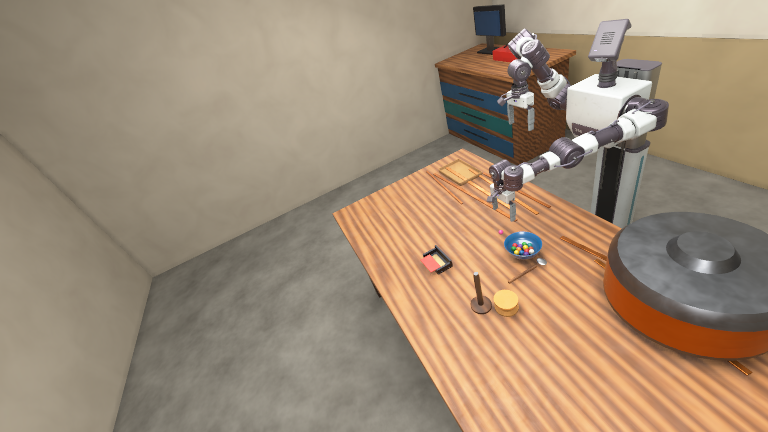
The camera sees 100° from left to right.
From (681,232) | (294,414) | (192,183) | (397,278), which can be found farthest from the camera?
(192,183)

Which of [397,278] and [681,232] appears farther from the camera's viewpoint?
[397,278]

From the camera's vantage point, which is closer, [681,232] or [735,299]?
[735,299]

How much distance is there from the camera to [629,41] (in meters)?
2.598

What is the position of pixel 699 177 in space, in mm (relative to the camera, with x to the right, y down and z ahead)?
(2425, -296, 2511)

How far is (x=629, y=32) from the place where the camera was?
2.580m

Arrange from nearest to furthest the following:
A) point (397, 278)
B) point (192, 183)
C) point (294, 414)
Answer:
point (397, 278) → point (294, 414) → point (192, 183)

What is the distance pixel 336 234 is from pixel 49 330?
2.126 meters

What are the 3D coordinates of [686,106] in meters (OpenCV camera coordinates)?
(2.274, -0.823, 2.456)

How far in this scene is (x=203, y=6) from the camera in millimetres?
2698

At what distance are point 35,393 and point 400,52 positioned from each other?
3.903 m

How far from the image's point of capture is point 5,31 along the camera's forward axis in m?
2.329

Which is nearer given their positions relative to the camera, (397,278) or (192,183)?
(397,278)

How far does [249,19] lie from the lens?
9.388ft

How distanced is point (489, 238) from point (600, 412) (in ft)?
2.529

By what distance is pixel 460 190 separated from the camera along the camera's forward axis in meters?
1.879

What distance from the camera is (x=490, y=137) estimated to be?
3.462 metres

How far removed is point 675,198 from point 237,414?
3.402 m

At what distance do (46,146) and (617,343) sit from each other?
13.239 feet

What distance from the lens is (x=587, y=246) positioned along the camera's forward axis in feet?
4.410

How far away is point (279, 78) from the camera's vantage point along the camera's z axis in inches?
124.84

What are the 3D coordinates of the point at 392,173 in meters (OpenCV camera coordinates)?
(0.101, -0.504, 3.874)

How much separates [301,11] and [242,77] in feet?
2.660
